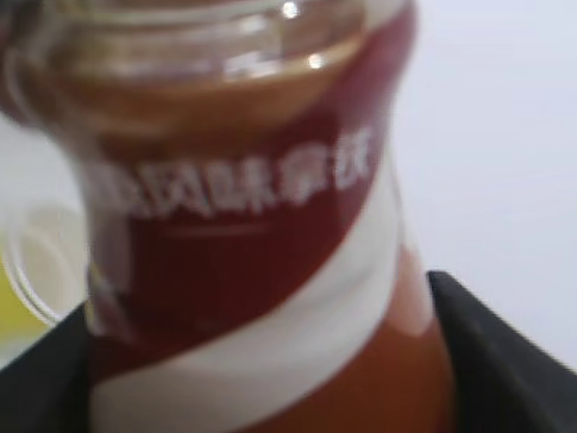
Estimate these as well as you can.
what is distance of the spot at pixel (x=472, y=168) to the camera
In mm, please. Looks like 480 mm.
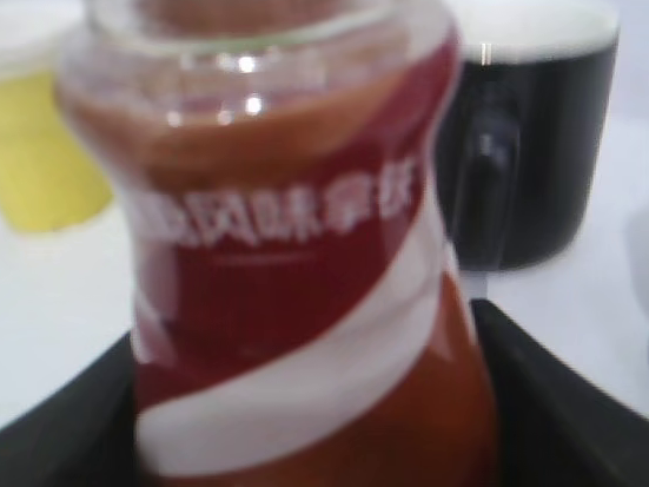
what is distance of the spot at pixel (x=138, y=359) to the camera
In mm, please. Looks like 97 mm.
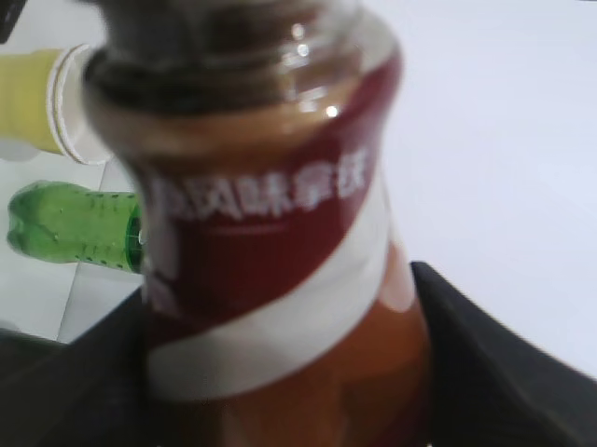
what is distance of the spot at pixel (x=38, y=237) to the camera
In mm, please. Looks like 328 mm.
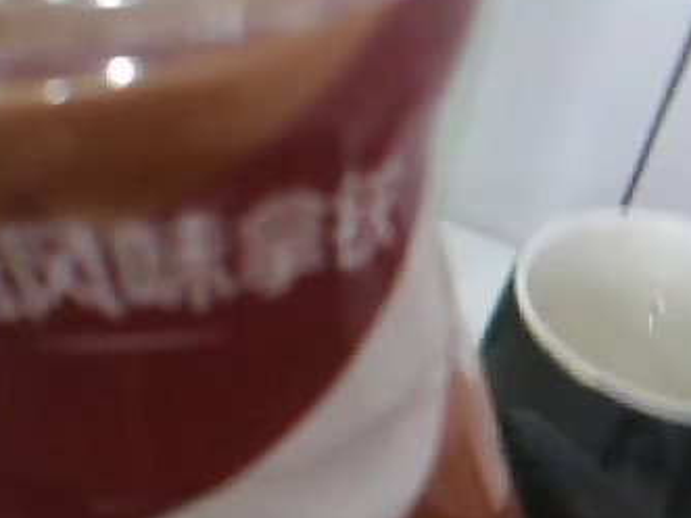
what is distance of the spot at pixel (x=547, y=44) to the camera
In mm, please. Looks like 365 mm.
